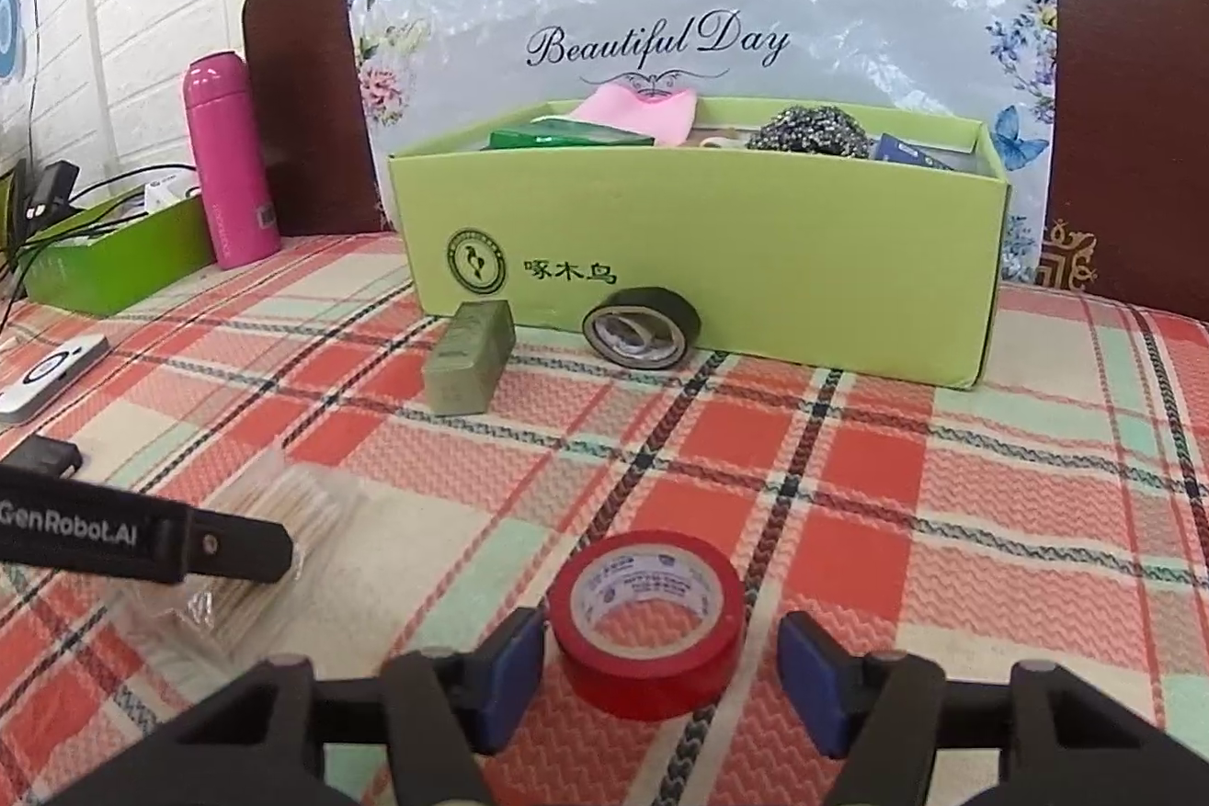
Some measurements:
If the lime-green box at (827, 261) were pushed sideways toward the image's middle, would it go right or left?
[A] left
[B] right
[A]
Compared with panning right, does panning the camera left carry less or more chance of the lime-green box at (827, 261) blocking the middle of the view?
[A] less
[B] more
[A]
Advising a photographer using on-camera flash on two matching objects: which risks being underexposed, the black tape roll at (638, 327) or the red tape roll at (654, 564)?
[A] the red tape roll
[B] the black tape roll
[B]
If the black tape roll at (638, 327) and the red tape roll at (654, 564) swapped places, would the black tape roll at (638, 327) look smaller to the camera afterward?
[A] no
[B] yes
[A]
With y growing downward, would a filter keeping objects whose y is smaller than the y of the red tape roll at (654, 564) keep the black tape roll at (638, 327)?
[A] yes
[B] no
[A]
